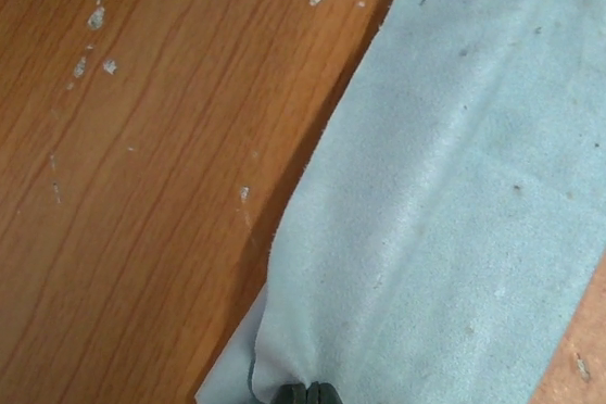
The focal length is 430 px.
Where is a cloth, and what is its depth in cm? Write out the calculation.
Position in the image: (462, 194)
Opposite edges: (316, 150), (587, 282)
Span in pixels = sqrt((587 - 316)^2 + (282 - 150)^2) = 301 px
Physical span: about 7.1 cm
Distance from the camera = focal length * physical span / span in pixels = 430 * 7.1 / 301 = 10.1 cm
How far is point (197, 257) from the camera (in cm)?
10.8
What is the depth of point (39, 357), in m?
0.11
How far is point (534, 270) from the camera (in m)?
0.10
